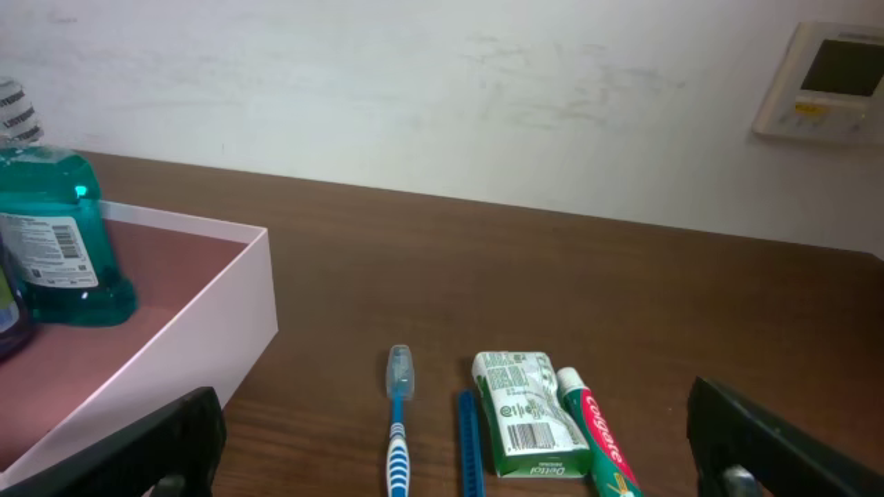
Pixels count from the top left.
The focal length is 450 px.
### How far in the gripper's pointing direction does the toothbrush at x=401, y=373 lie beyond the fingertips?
~6.7 in

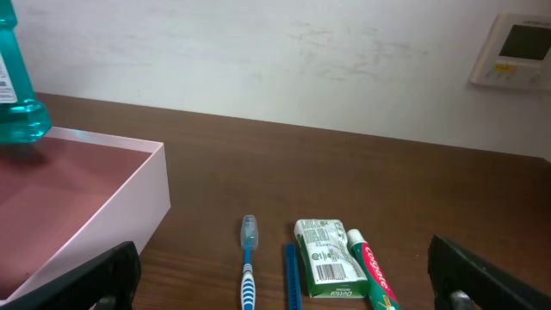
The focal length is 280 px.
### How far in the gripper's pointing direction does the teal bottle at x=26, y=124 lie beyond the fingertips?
~6.9 in

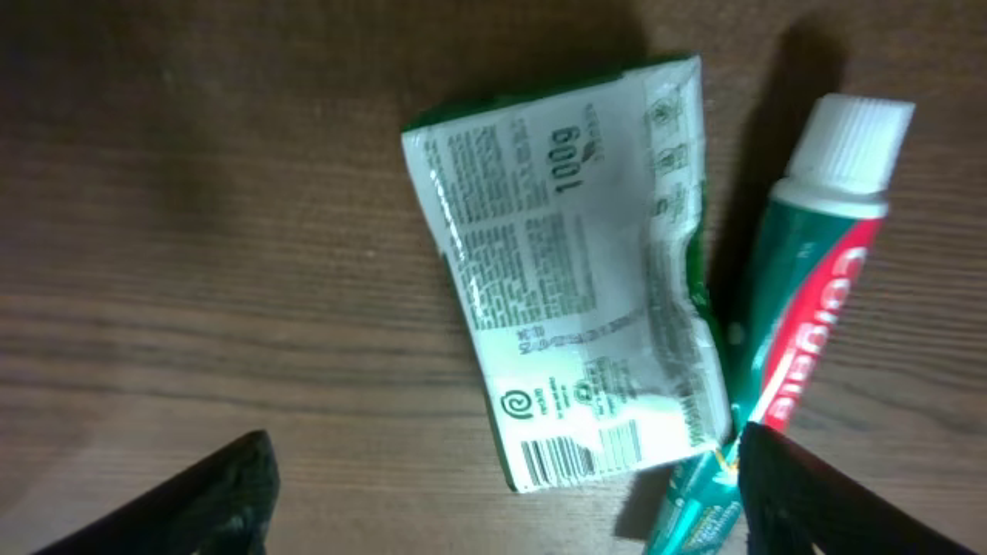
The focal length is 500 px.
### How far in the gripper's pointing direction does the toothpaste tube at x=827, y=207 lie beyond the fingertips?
~1.1 in

